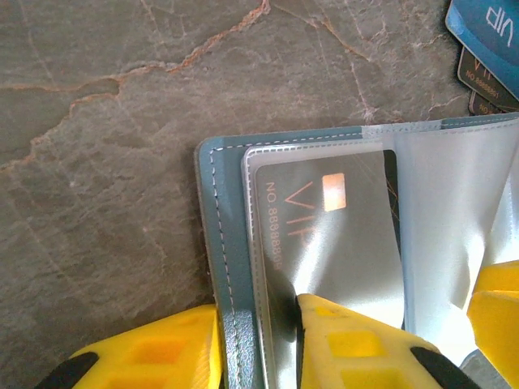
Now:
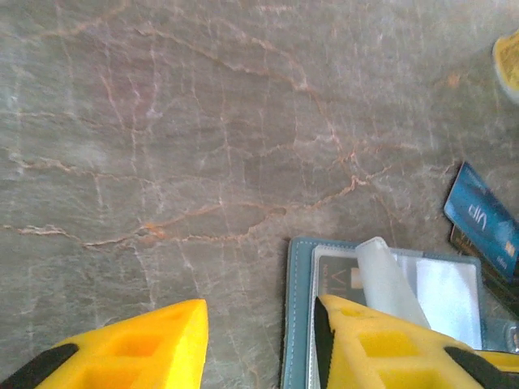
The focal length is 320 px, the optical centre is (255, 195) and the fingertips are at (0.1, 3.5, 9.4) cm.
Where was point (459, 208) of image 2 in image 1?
[470, 17]
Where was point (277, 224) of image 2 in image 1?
[104, 118]
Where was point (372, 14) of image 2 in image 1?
out of view
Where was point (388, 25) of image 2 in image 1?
out of view
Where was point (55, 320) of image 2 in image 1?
out of view
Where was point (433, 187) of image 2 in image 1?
out of view
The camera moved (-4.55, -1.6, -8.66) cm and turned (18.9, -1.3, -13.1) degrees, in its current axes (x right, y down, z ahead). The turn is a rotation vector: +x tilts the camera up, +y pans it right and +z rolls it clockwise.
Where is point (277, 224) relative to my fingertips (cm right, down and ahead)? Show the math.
In image 1: (104, 118)
Lens distortion: small
Without the rotation = (104, 118) rotated by (-18.9, 1.3, 13.1) degrees = (127, 195)
Parallax in x = 127 − 277 = -150 px
Pixels from centre = 127 − 255 = -128 px
Depth = (focal length × move right − pixels from centre × move ahead) ÷ parallax = (320 × (-4.55) − (-128) × (-8.66)) ÷ (-150) = (-1456 − 1108.48) ÷ (-150) = -2564.48 ÷ (-150) = 17.1 cm
Right of the camera = (x − centre x) × depth ÷ focal length = (277 − 255) × 17.1 ÷ 320 = 1.2 cm
Down from the camera = (y − centre y) × depth ÷ focal length = (224 − 195) × 17.1 ÷ 320 = 1.5 cm
From the fingertips = (right, down, depth) − fingertips = (1.2, 1.5, 17.1) − (0.1, 3.5, 9.4) = (1.1, -2.0, 7.7) cm
Between the fingers? no
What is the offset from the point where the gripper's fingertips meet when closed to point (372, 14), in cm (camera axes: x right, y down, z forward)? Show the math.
In image 1: out of view, so can't triangulate
Depth by eye ≈ 23.8 cm
Right of the camera ≈ 8.8 cm
Down from the camera ≈ -13.6 cm
From the fingertips = (right, down, depth) − fingertips = (8.8, -13.6, 23.8) − (0.1, 3.5, 9.4) = (8.7, -17.1, 14.4) cm
Between the fingers? no
